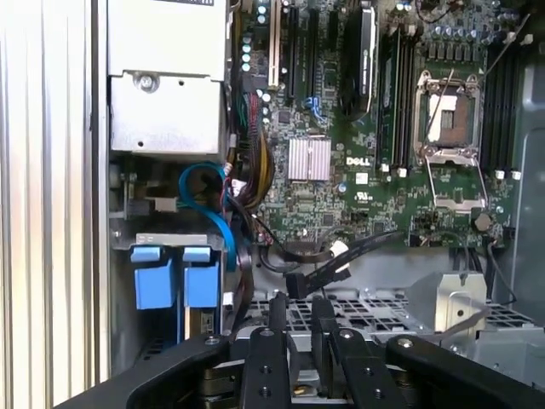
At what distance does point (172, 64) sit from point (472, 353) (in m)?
0.343

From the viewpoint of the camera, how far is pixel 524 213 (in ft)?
1.232

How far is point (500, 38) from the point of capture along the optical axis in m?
0.363

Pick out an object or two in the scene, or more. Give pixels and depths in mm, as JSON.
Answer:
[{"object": "disk", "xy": [157, 285], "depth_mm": 213}, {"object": "power-supply box", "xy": [166, 111], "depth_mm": 196}]

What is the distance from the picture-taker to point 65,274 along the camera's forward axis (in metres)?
0.188

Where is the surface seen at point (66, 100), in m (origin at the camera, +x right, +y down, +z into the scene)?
(-0.112, -0.058, 0.180)

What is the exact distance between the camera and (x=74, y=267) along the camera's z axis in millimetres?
188

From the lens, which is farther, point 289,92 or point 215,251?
point 289,92

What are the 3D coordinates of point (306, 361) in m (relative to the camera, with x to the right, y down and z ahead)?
(0.029, 0.133, 0.290)

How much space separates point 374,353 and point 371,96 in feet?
0.751

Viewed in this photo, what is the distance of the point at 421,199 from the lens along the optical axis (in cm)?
37.3

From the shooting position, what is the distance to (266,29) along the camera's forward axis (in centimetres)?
33.1

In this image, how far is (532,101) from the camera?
0.365 m

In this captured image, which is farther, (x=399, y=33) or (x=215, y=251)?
(x=399, y=33)

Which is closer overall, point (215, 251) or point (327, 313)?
point (327, 313)

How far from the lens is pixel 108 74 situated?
0.190m

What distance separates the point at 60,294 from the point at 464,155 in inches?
15.40

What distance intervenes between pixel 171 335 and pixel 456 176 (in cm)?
34.6
